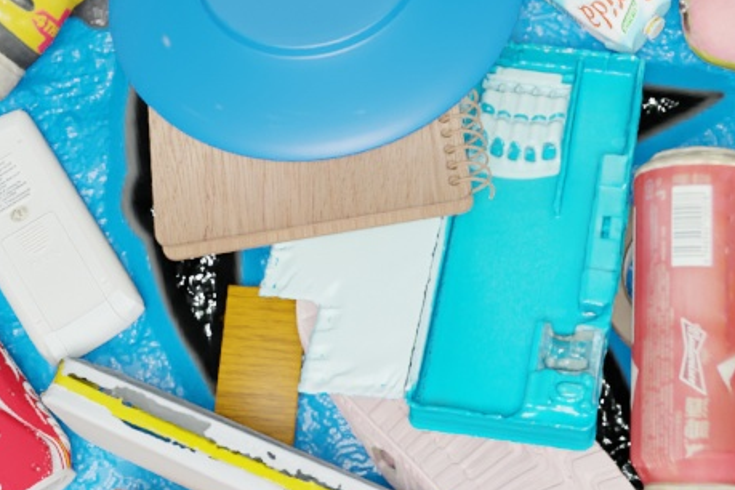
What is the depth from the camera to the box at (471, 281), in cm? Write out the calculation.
Edge pixels: (509, 44), (509, 441)
Physical span across the view ≈ 20.4 cm
Apparent span = 441 − 44 = 397 px
Focal length ≈ 1470 px
Depth = focal length × physical span / apparent span = 1470 × 20.4 / 397 = 75.5 cm
